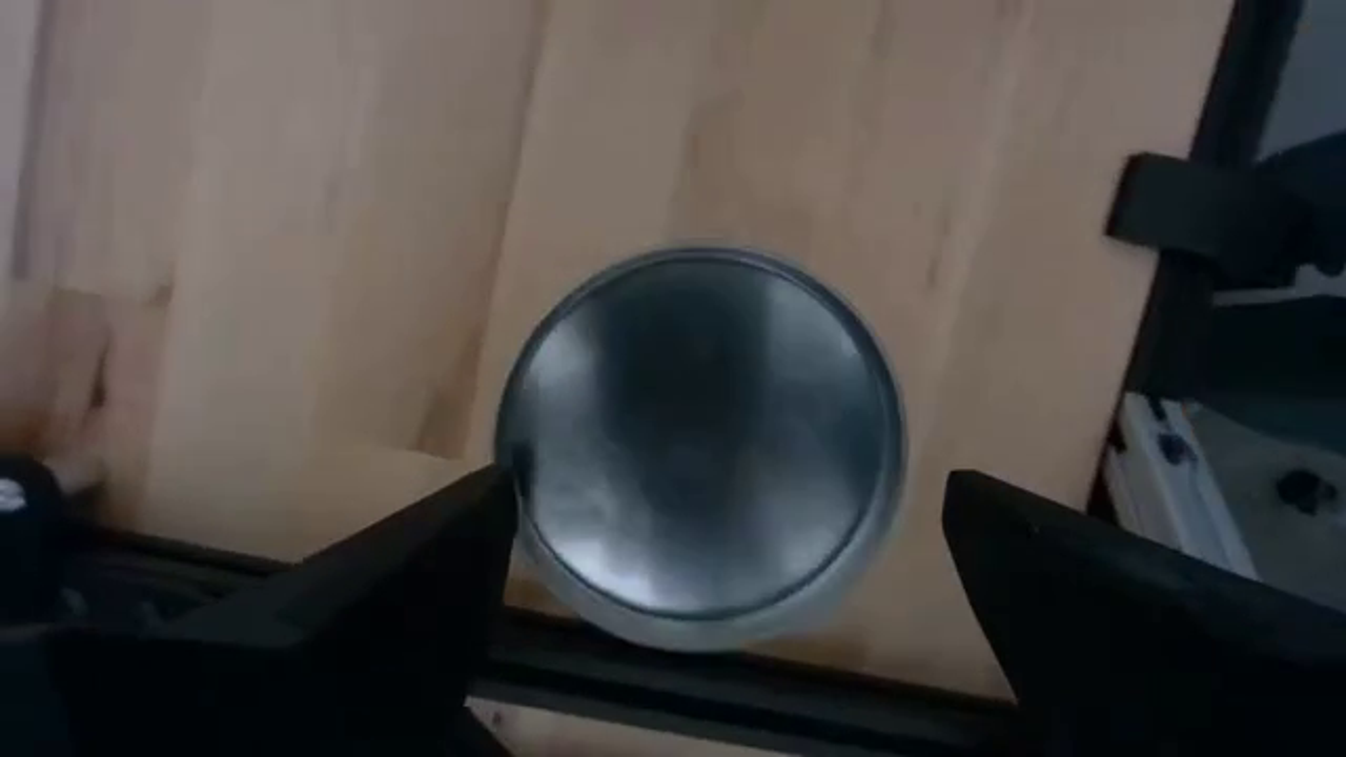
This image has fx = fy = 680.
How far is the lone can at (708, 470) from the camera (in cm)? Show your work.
Real size ≈ 6.8 cm
Edge pixels: (650, 252), (754, 642)
Size in the image = √((754 - 650)² + (642 - 252)²) = 404 px
Depth = focal length × real size / size in the image = 680 × 6.8 / 404 = 11.4 cm
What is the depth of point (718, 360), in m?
0.110
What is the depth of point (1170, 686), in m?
0.065
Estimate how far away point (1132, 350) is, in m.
0.214
